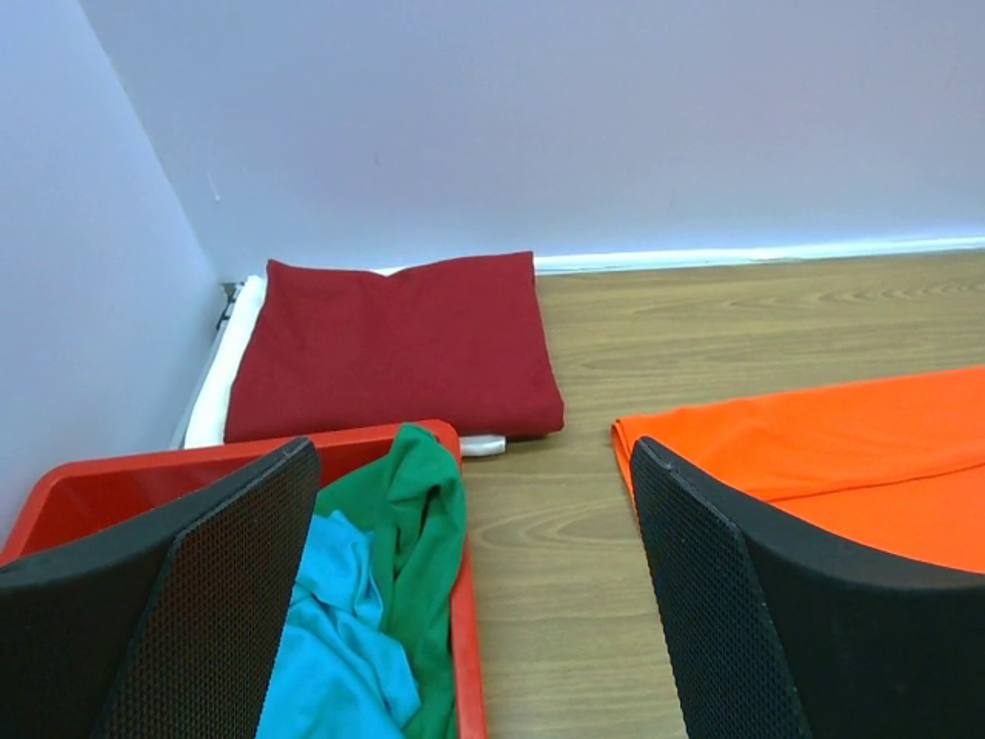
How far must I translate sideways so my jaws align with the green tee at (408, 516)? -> 4.5 centimetres to the left
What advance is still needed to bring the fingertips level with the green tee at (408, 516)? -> 8.3 centimetres
